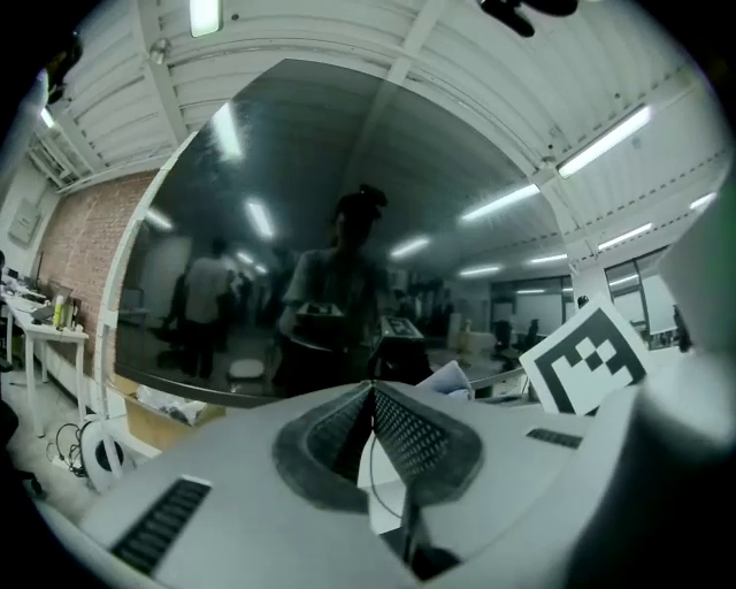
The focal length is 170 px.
Q: Give me the depth of the point at (217, 197).
a. 89 millimetres
b. 127 millimetres
c. 180 millimetres
A: c.
Q: What depth does the camera see the point at (528, 253) at?
a. 355 millimetres
b. 683 millimetres
A: a.
Q: Now find how far the point at (217, 197) is from the point at (528, 253).
a. 658 millimetres
b. 321 millimetres
A: a.
